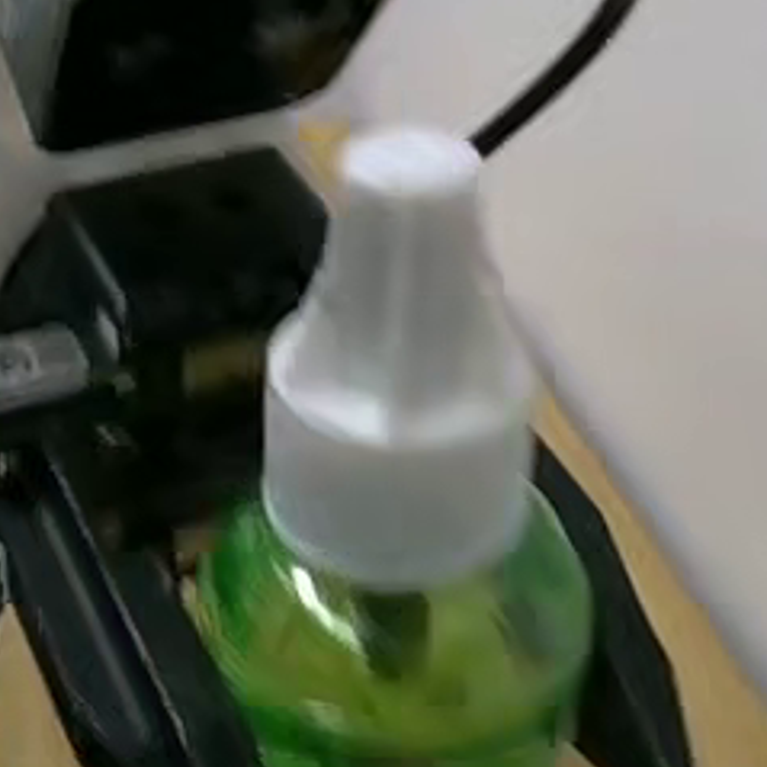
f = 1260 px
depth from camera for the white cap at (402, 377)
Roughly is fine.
11 cm
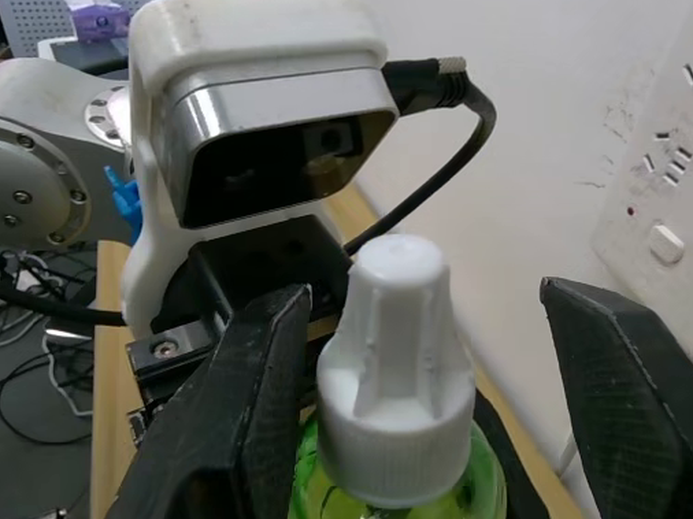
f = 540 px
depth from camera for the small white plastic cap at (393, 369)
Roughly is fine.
8 cm
